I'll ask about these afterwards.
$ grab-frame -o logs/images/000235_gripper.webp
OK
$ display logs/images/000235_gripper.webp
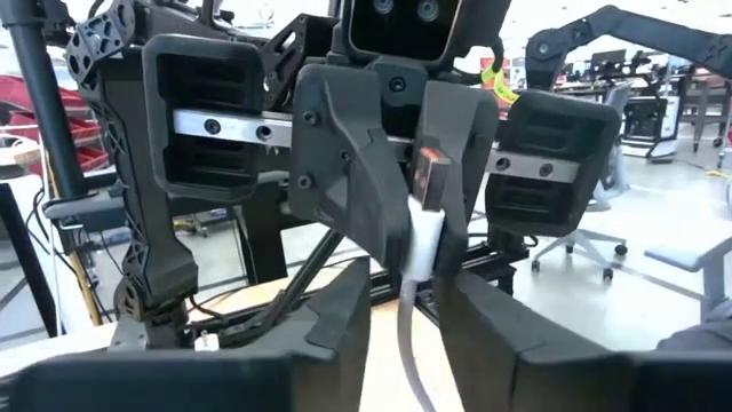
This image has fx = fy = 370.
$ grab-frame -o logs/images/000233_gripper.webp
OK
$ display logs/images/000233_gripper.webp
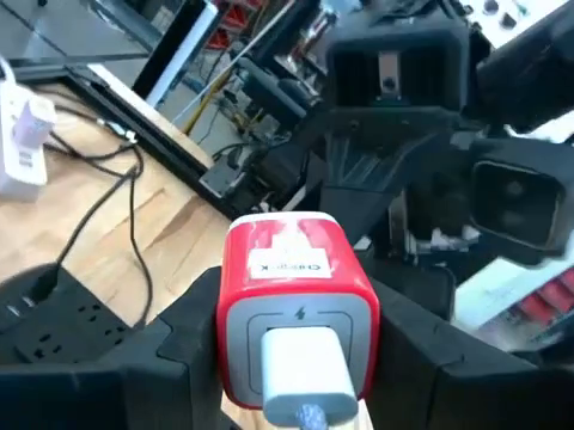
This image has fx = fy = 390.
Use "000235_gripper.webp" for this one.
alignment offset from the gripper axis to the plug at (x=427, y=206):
5 millimetres right, then 23 millimetres up
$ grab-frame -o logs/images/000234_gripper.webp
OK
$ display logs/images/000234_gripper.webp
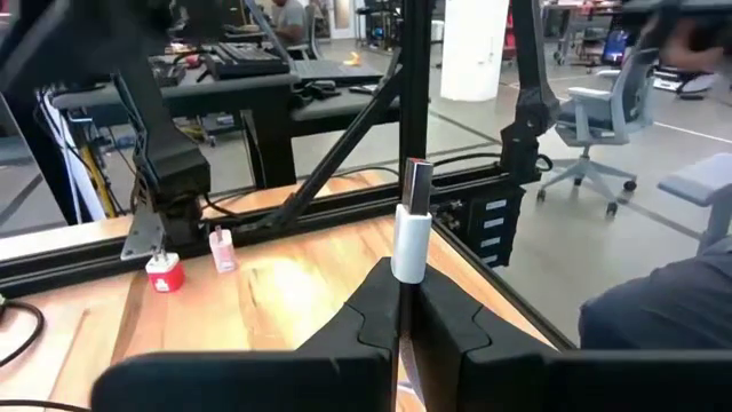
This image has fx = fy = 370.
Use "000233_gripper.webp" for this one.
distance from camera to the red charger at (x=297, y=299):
75 millimetres
